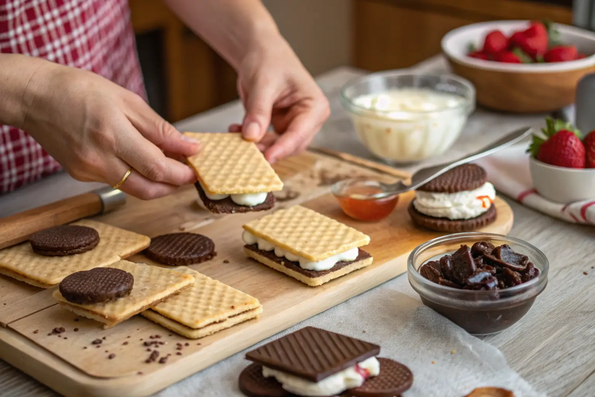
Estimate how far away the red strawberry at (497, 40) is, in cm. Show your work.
Endpoints: (483, 42), (509, 42)
True size ≈ 2.6 cm
Size in pixels = 509 - 483 = 26 px
Focal length ≈ 1340 px
Depth = focal length × true size / size in pixels = 1340 × 2.6 / 26 = 134.0 cm
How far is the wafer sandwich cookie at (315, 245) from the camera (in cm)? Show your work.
Endpoints: (252, 221), (358, 268)
True size ≈ 9.2 cm
Size in pixels = √((358 - 252)² + (268 - 221)²) = 116 px
Depth = focal length × true size / size in pixels = 1340 × 9.2 / 116 = 106.3 cm
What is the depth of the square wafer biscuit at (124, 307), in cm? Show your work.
Endpoints: (53, 296), (194, 278)
True size ≈ 10.5 cm
Size in pixels = √((194 - 53)² + (296 - 278)²) = 142 px
Depth = focal length × true size / size in pixels = 1340 × 10.5 / 142 = 99.1 cm
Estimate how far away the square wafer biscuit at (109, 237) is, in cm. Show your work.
Endpoints: (73, 224), (148, 246)
True size ≈ 6.3 cm
Size in pixels = √((148 - 73)² + (246 - 224)²) = 78 px
Depth = focal length × true size / size in pixels = 1340 × 6.3 / 78 = 108.2 cm
